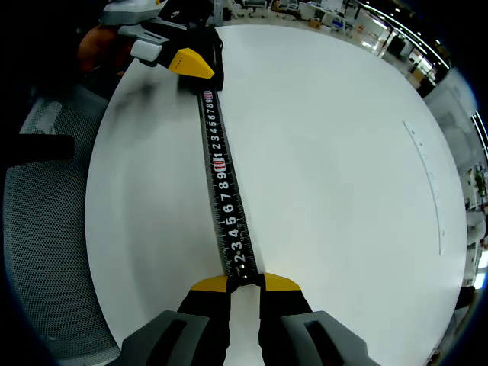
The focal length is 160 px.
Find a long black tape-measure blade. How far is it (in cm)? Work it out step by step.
Location: (229, 219)
Edges: (209, 191), (237, 184)
Apparent size = sqrt((237 - 209)^2 + (191 - 184)^2) = 29 px
True size ≈ 2.3 cm
Depth = focal length * true size / apparent size = 160 * 2.3 / 29 = 12.7 cm
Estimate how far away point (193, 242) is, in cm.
13.4
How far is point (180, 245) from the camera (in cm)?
13.3
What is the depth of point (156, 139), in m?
0.161
